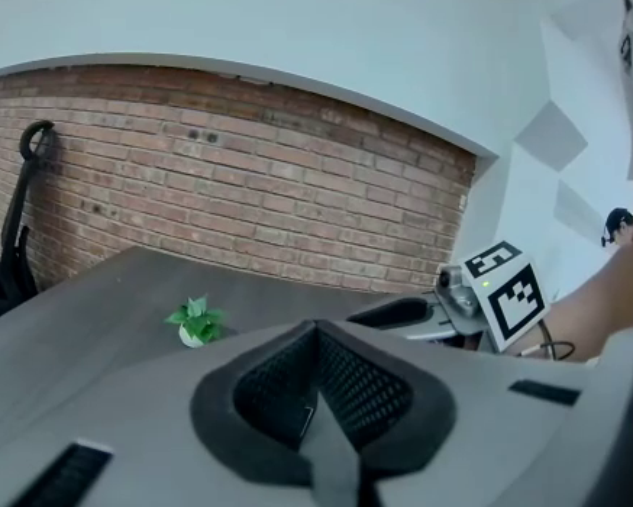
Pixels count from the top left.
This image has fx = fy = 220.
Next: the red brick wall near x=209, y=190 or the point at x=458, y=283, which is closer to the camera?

The point at x=458, y=283

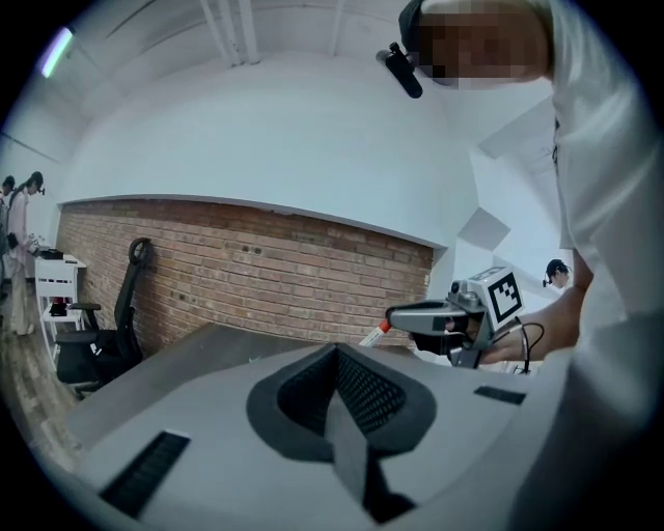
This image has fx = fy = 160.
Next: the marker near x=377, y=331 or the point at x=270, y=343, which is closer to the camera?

The marker near x=377, y=331

